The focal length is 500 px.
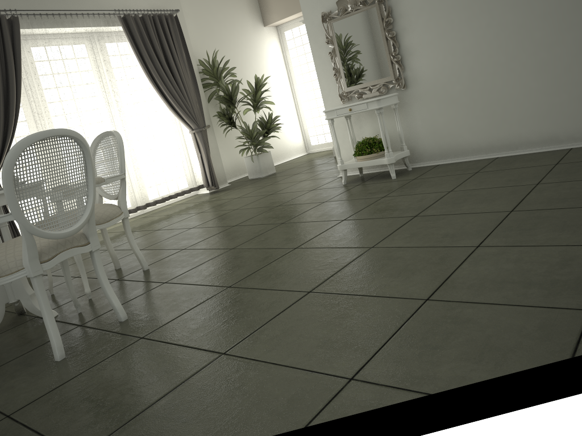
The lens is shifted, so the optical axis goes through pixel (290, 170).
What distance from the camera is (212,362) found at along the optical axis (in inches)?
76.9

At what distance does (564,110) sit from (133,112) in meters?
4.98

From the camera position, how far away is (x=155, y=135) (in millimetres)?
6833

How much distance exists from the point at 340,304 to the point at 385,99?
3.03 m

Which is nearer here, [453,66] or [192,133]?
[453,66]

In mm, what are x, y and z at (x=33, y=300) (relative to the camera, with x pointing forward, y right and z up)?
(3090, -1587, -798)

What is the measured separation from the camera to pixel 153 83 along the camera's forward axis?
665cm

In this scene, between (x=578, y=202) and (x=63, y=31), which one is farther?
(x=63, y=31)

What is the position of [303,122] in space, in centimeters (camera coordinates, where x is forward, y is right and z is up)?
(969, 25, 92)

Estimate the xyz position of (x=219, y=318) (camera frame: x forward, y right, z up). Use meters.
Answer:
(2.39, -0.34, -0.71)

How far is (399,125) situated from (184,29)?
3.95m

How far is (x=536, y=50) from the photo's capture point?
4309mm

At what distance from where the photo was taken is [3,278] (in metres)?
2.35

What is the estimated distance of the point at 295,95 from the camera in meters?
9.65

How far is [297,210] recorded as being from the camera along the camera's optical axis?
4493 millimetres

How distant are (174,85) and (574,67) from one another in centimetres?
477

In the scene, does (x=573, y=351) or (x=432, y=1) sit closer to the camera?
(x=573, y=351)

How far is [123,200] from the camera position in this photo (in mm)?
3630

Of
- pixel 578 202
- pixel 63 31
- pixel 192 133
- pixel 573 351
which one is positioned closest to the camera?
pixel 573 351

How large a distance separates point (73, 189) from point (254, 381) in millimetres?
1398

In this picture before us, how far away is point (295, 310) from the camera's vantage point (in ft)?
7.43

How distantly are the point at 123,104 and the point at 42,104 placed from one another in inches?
41.5

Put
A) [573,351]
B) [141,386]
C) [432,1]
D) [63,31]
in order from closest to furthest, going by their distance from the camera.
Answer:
[573,351]
[141,386]
[432,1]
[63,31]
